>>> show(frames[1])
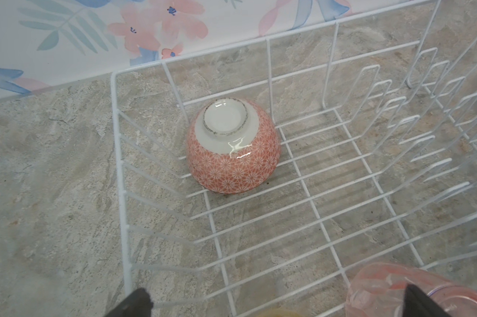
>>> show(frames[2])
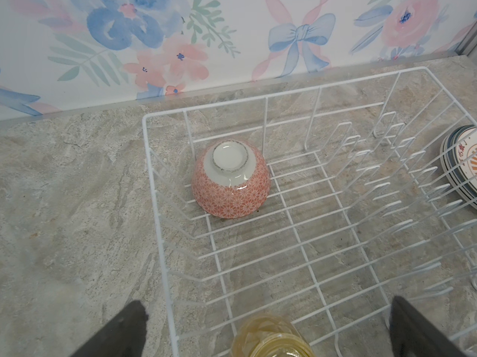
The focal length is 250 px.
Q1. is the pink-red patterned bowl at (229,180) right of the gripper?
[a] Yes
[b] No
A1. [b]

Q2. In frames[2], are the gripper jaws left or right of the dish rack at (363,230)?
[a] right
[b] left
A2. [b]

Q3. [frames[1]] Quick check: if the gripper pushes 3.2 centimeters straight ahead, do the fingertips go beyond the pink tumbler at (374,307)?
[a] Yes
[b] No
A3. [b]

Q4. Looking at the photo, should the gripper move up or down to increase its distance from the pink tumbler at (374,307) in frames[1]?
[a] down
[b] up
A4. [b]

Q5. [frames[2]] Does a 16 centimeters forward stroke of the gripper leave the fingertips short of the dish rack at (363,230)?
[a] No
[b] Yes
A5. [b]

